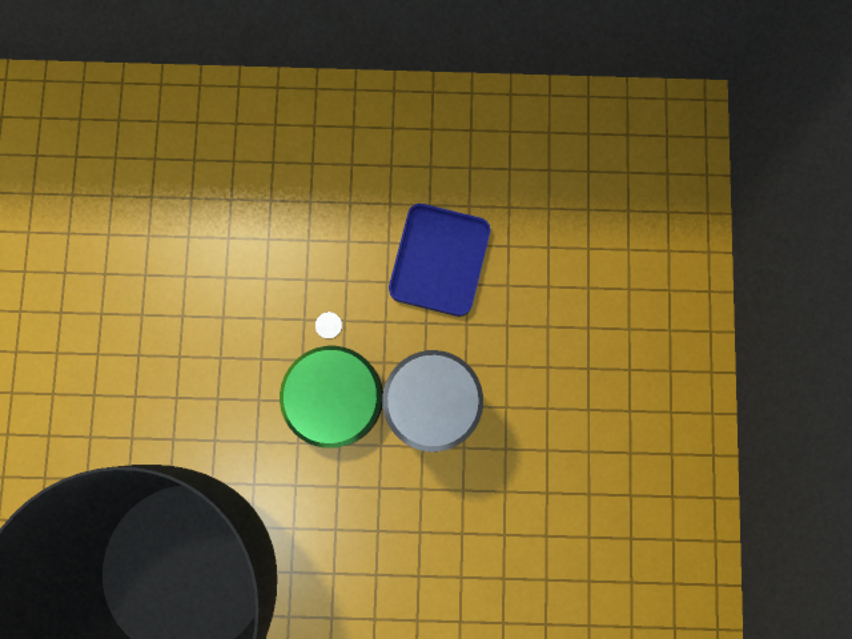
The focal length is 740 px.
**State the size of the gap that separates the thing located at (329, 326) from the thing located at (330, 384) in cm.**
1.0 cm

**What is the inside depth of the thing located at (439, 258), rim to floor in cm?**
1.0 cm

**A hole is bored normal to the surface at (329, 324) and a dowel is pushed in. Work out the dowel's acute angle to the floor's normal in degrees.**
0°

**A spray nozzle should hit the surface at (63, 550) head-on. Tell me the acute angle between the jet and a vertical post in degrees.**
79°

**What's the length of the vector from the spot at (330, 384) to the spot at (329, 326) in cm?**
6.2 cm

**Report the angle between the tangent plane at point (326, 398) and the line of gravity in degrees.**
90°

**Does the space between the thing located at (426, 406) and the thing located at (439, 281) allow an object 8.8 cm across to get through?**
Nope

